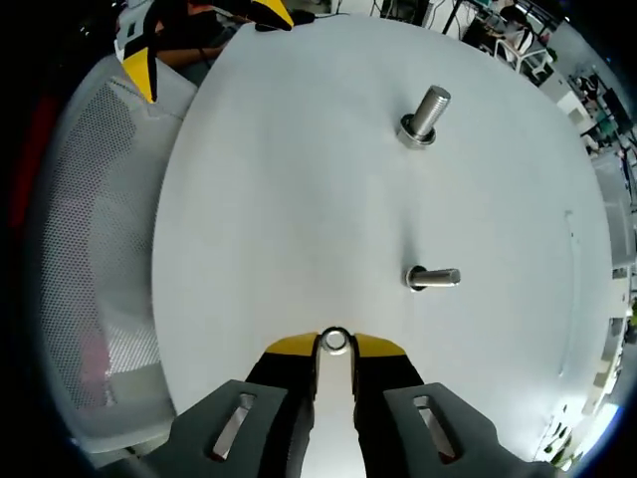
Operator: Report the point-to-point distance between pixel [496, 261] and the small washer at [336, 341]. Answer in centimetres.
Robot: About 17.0 cm
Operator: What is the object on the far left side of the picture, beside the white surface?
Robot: A mesh basket or bin
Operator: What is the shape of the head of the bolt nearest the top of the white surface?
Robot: The head of that bolt is hexagonal.
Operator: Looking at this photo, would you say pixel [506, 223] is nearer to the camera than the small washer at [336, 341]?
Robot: No
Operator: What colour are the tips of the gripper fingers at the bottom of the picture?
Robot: The tips of the gripper fingers are yellow.
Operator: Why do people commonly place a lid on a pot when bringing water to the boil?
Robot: A lid keeps heat in, so the water boils more quickly.
